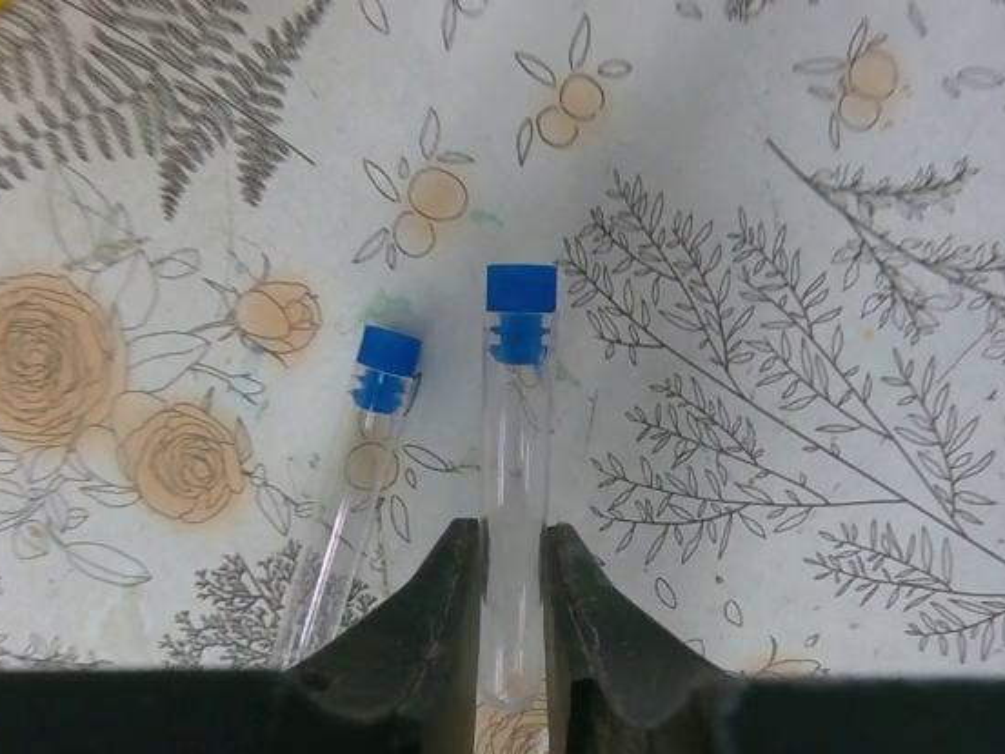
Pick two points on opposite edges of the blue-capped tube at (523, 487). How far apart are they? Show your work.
True size ≈ 1.4 cm
Endpoints: (484, 486), (547, 488)
Size in pixels = sqrt((547 - 484)^2 + (488 - 486)^2) = 63 px
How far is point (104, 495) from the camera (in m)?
0.179
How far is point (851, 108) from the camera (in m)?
0.164
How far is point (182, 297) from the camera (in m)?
0.174
